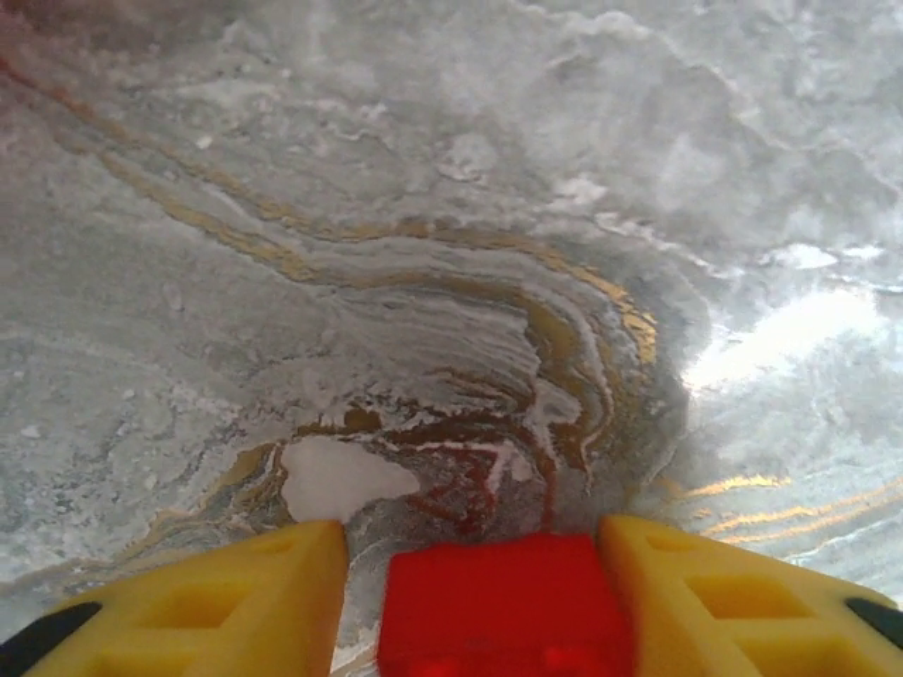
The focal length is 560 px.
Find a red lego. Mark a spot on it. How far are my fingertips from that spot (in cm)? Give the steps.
Where the fingertips would meet: pixel (466, 547), depth ~ 9.3 cm
Red lego: pixel (528, 607), depth ~ 7.7 cm
Forward = object depth - fingertip depth = 7.7 - 9.3 = -1.6 cm
Right of the fingertips ~ 0.8 cm
Down from the fingertips ~ 0.2 cm
Straight-line distance = sqrt(forward**2 + right**2 + down**2) = sqrt((-1.6)**2 + 0.8**2 + 0.2**2) = 1.8 cm
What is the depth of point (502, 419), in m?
0.085
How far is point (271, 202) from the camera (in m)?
0.074
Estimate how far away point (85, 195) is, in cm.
7.3
